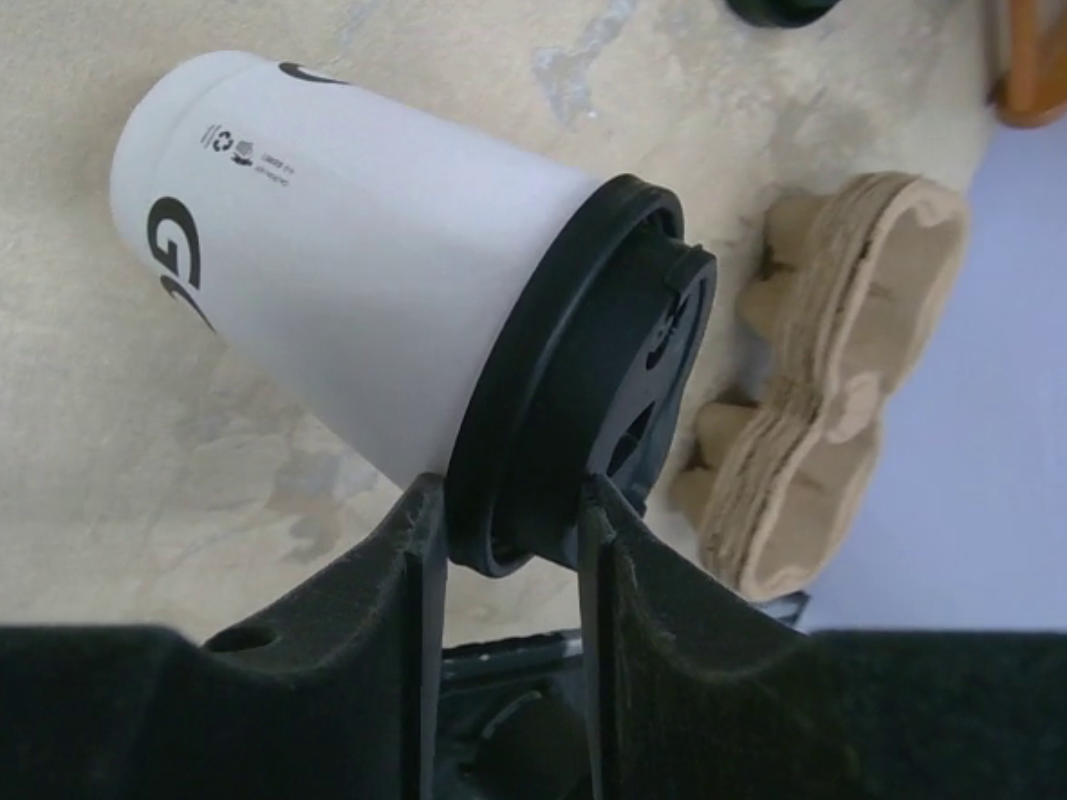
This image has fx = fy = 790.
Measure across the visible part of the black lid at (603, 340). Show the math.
Real span: about 7.5 cm
Edge pixels: (512, 569), (663, 190)
Apparent span = sqrt((663 - 512)^2 + (569 - 190)^2) = 408 px
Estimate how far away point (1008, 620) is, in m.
0.50
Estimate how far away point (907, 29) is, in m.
0.39
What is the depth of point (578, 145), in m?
0.29
